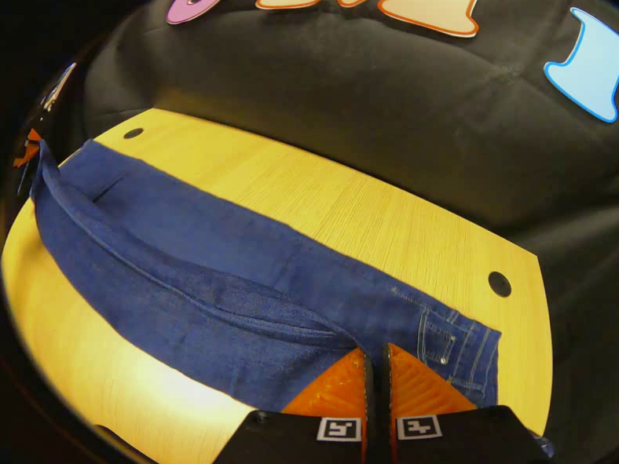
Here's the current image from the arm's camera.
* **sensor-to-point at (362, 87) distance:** 35.4 cm
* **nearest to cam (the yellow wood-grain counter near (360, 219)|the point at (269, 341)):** the point at (269, 341)
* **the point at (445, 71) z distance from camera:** 27.4 cm
